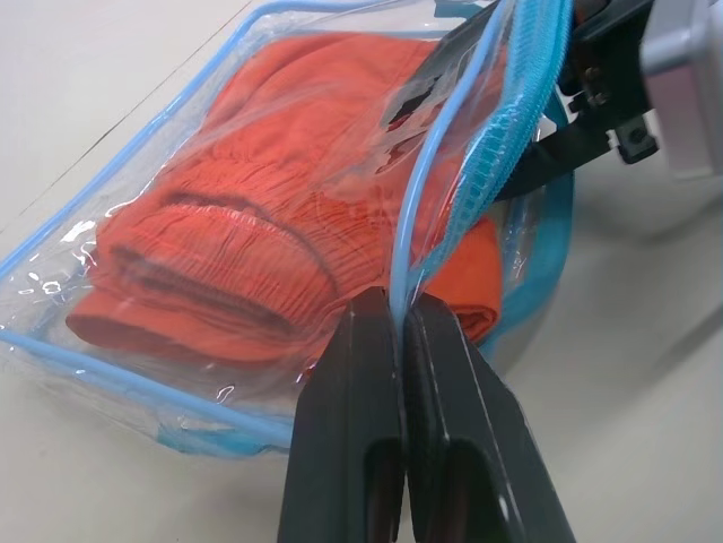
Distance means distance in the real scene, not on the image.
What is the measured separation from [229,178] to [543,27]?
0.400 feet

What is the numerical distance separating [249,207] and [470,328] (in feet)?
0.293

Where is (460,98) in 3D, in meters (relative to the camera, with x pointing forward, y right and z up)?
(0.103, 0.023, 0.041)

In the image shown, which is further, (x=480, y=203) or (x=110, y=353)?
(x=110, y=353)

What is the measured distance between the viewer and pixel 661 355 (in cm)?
15.5

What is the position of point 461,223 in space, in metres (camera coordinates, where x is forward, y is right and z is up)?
(0.091, 0.020, 0.010)

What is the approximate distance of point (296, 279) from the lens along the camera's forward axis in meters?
0.141

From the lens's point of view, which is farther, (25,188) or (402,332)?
(25,188)

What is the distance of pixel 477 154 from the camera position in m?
0.090

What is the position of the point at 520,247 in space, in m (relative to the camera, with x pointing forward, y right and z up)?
(0.181, 0.065, 0.011)

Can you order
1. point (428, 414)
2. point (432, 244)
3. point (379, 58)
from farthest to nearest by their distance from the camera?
1. point (379, 58)
2. point (432, 244)
3. point (428, 414)

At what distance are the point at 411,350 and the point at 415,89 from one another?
0.118 m

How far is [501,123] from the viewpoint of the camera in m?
0.092

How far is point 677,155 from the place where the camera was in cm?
11.6

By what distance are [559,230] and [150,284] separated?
16.1cm

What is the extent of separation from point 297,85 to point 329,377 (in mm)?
187

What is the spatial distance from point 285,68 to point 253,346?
0.159 m

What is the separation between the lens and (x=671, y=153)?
4.56 inches

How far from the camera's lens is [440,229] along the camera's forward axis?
0.091 meters

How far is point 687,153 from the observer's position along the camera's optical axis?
0.373ft

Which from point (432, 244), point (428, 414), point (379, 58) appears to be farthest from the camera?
point (379, 58)

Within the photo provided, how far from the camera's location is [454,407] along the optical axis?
0.061m

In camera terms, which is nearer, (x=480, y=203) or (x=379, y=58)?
(x=480, y=203)
